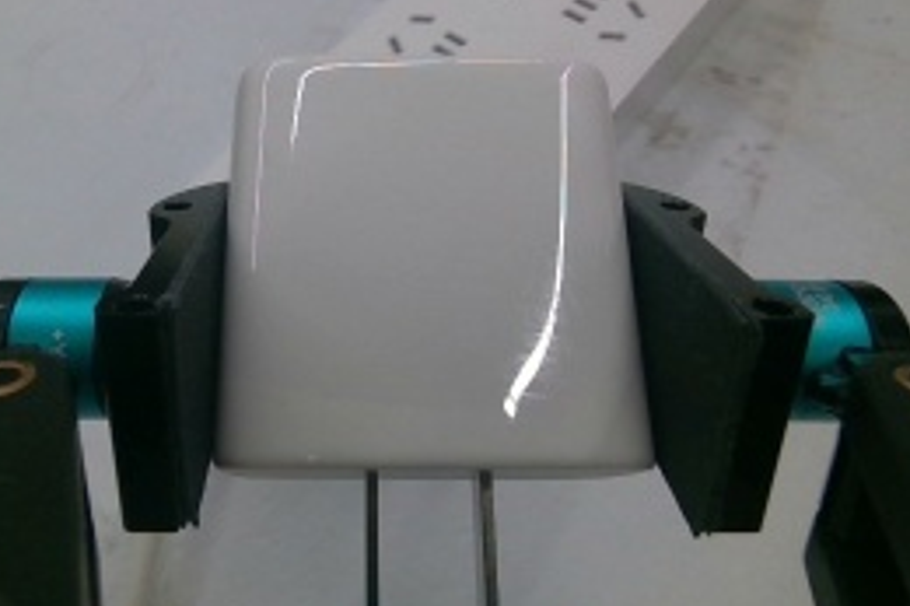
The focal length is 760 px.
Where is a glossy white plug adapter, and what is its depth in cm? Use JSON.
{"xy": [428, 338], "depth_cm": 8.9}
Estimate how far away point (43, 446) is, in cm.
6.1
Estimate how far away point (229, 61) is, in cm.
29.4
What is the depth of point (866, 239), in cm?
22.2
